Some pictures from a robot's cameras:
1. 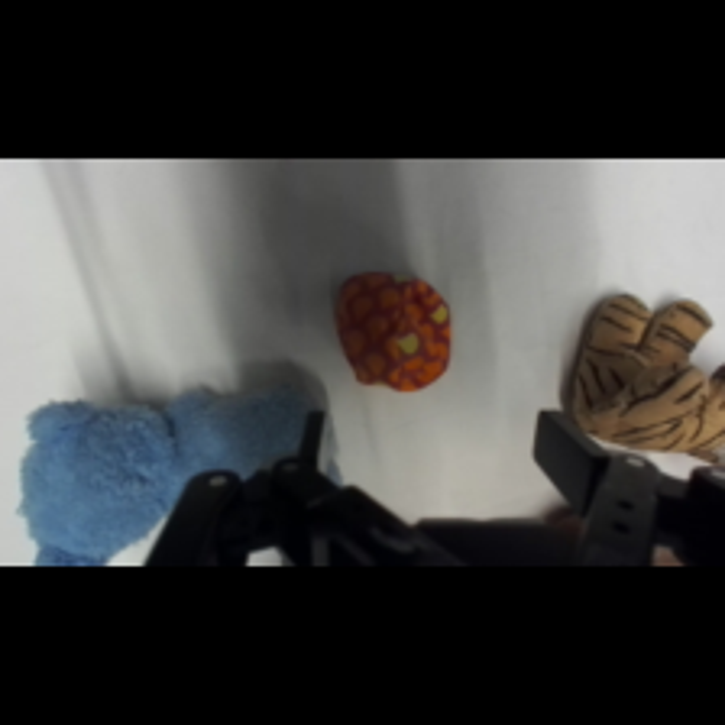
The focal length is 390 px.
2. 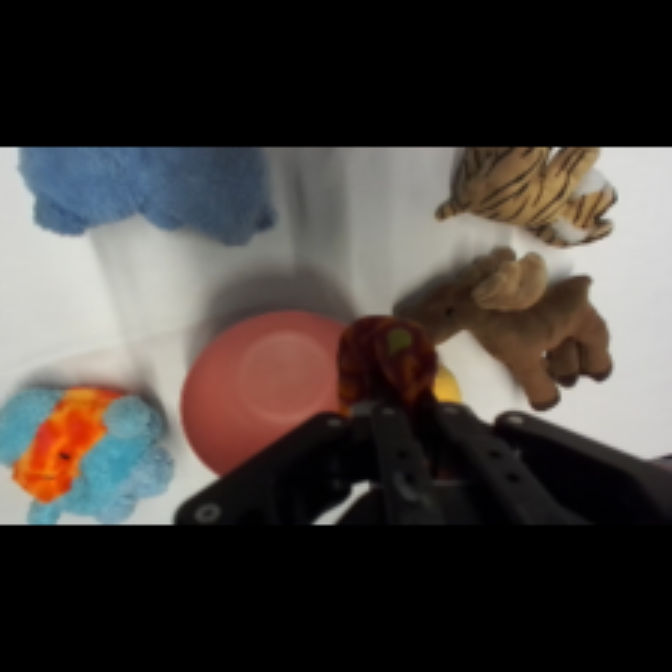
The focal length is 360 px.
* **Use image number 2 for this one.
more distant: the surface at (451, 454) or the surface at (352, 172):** The surface at (352, 172).
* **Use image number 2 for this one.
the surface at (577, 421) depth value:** 44.9 cm.
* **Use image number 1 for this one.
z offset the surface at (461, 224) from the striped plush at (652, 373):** 3.6 cm.
